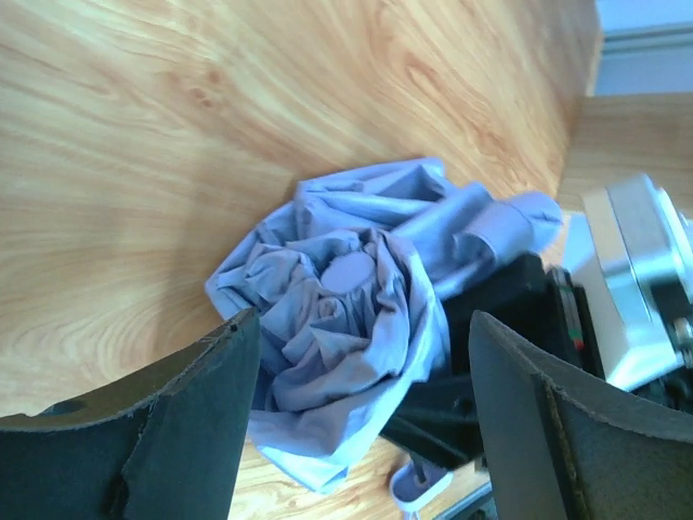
Input: So how far away from us is the spot at pixel (22, 323) in this picture in metres? Answer in JSON.
Output: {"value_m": 0.153}
Input: So how far away from us is the spot at pixel (496, 245) in this picture in metres? Answer in JSON.
Output: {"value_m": 0.210}
Input: So how far away from us is the spot at pixel (212, 50) in this picture in metres? Answer in JSON.
Output: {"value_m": 0.194}
Input: So how far away from us is the spot at pixel (496, 297) in this picture in metres? Answer in JSON.
Output: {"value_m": 0.206}
Input: So how far away from us is the spot at pixel (450, 64) in this picture in metres? Answer in JSON.
Output: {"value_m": 0.355}
Input: So how far away from us is the spot at pixel (574, 389) in this picture in metres? Answer in JSON.
Output: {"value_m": 0.085}
Input: camera to the spot at pixel (651, 366) distance pls
Report lengths in metres. Answer in JSON.
Output: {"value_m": 0.166}
